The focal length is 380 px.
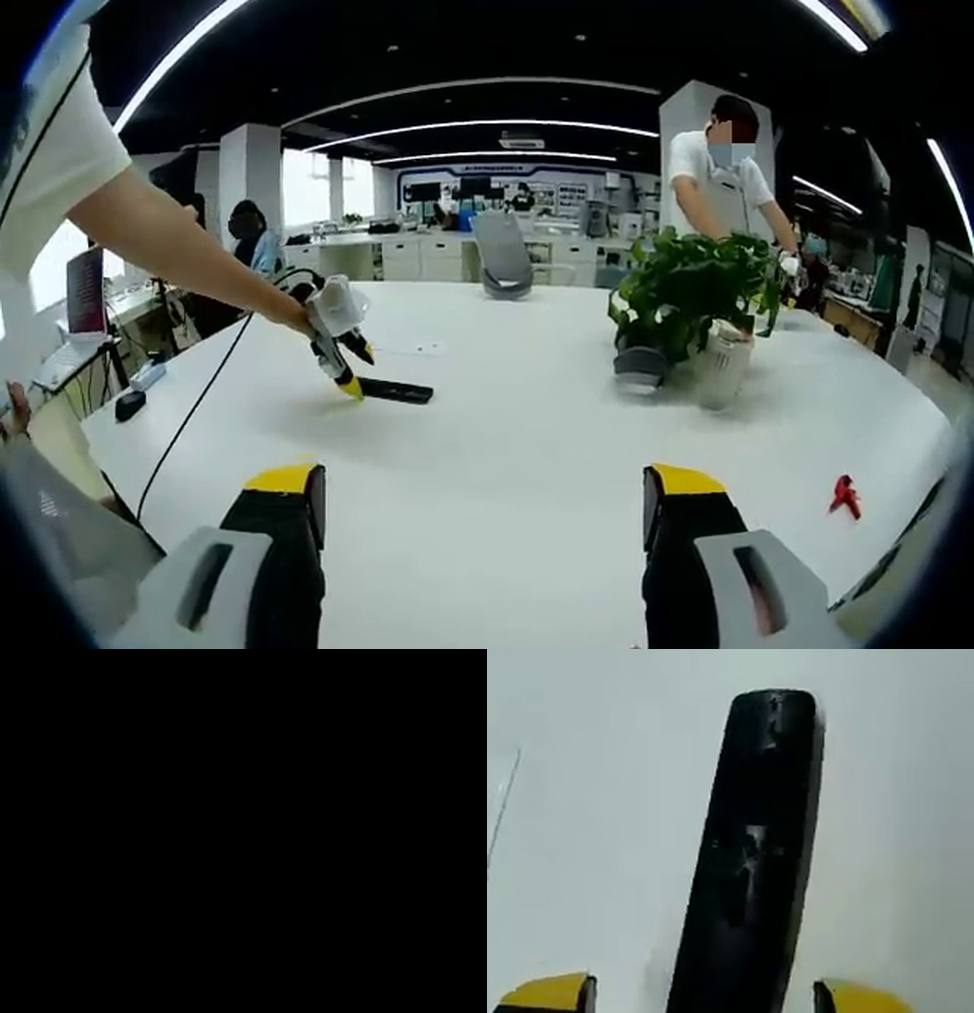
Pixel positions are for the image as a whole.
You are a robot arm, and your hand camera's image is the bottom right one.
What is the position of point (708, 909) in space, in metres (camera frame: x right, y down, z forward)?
(-0.008, 0.029, 0.140)

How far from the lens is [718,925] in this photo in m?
0.137

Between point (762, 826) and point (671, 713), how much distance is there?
8.6 centimetres

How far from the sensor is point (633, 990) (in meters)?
0.157

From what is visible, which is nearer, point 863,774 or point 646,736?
point 863,774

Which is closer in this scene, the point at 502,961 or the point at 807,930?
the point at 807,930

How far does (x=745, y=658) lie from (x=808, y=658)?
34mm

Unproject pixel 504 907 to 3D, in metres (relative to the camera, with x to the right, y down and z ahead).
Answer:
(-0.127, 0.047, 0.187)

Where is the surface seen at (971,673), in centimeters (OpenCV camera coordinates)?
(12.3, -7.5, 15.2)

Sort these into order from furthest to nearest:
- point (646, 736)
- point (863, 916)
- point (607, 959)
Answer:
point (646, 736) → point (607, 959) → point (863, 916)

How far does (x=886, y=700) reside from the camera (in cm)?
16.1

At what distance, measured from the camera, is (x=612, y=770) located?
190 millimetres

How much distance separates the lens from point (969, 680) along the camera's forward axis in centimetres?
15.2

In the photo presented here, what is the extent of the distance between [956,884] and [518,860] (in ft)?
0.717

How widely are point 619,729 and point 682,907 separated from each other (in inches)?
4.04

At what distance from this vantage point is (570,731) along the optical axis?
0.675 feet

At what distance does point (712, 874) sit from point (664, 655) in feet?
0.444

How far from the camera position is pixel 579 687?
0.214 m

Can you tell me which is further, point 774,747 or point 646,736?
point 646,736

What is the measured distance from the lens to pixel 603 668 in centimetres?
21.3

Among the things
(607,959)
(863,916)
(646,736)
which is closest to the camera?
(863,916)

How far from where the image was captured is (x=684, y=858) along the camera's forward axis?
0.549 feet

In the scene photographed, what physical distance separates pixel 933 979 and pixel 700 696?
0.564 ft
